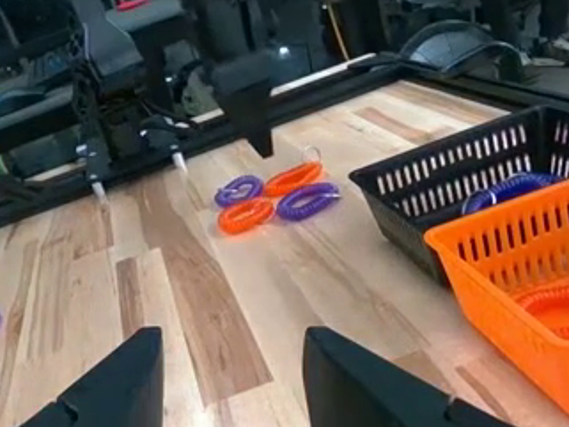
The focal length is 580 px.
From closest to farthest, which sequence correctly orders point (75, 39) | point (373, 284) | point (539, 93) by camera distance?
point (373, 284), point (539, 93), point (75, 39)

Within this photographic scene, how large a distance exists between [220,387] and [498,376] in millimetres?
149

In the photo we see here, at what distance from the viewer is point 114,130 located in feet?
2.288

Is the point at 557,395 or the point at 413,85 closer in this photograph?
the point at 557,395

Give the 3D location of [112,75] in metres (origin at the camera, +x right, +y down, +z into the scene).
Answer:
(-0.197, -0.159, 0.649)

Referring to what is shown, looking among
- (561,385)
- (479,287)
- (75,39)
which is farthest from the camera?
(75,39)

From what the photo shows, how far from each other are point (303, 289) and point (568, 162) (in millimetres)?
204

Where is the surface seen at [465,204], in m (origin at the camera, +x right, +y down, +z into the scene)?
(0.122, -0.005, 0.427)

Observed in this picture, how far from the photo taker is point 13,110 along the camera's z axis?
106.8 centimetres

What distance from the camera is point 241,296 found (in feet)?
1.376

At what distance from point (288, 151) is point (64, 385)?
1.238 feet

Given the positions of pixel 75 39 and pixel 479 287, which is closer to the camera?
pixel 479 287

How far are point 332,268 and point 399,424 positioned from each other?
0.356m

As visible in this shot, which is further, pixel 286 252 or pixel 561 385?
pixel 286 252

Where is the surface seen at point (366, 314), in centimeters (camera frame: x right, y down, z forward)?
(4.9, 6.3, 36.9)

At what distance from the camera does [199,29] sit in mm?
494

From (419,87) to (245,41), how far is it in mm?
315

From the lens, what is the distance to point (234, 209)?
0.540m

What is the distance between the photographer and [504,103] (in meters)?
0.614

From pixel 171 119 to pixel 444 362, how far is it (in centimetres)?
52.8

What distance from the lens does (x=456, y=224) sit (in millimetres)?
330

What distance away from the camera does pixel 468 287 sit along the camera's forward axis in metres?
0.305

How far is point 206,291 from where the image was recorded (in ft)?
1.437
